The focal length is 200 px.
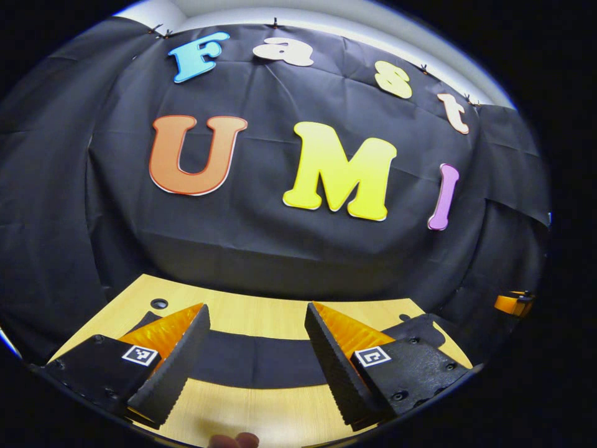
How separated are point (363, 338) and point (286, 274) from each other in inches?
20.75

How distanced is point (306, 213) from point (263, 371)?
47.0 cm

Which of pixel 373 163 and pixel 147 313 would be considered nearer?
pixel 147 313

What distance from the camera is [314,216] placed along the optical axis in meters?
0.575

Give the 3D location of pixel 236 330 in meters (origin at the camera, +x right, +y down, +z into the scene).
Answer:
(-0.141, 0.296, 0.404)

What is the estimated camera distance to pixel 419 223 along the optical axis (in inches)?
25.53

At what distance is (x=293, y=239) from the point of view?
578 millimetres

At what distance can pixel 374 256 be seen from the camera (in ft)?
2.112

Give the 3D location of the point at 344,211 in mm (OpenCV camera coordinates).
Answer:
(141, -41, 588)

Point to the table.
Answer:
[252,410]

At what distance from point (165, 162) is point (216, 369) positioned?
24.80 inches

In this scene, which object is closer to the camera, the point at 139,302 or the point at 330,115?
the point at 139,302

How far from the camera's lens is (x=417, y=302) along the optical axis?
0.778m

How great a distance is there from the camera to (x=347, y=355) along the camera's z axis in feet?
0.244

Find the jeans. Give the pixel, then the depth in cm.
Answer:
[252,361], 31.1 cm

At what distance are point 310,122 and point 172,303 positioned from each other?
70.7 centimetres

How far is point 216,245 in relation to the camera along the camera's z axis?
54.3cm

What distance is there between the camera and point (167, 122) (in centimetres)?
45.0

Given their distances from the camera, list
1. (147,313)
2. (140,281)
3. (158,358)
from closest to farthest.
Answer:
(158,358), (147,313), (140,281)
